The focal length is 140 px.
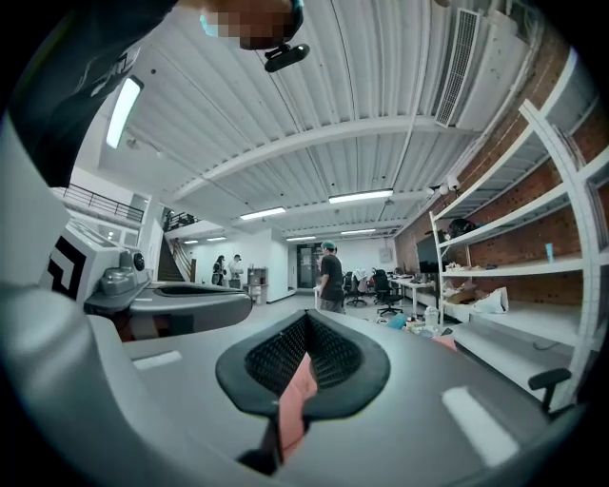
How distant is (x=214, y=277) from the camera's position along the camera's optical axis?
194.97 inches

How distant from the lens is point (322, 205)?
3.57 meters

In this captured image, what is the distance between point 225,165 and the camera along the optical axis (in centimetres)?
202.1

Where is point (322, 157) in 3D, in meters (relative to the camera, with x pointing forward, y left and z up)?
(2.099, -0.271, 1.306)

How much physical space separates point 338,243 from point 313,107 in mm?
4612

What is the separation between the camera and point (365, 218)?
183.07 inches

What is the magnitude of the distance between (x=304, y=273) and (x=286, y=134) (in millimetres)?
4628

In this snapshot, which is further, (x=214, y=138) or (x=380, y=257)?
(x=380, y=257)

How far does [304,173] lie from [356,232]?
317.8 centimetres

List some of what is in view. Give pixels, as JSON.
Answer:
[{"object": "standing person", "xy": [332, 276]}]

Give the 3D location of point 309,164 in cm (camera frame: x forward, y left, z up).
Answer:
(225.2, -7.9, 126.8)

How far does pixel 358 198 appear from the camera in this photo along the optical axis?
101.64 inches

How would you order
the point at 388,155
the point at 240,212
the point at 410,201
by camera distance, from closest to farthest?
the point at 388,155 → the point at 410,201 → the point at 240,212

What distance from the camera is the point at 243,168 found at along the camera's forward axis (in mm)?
2279

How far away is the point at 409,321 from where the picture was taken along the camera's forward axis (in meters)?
1.88

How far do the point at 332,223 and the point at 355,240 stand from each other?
3.660 ft

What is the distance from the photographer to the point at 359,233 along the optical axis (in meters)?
5.10

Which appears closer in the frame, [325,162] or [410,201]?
[325,162]
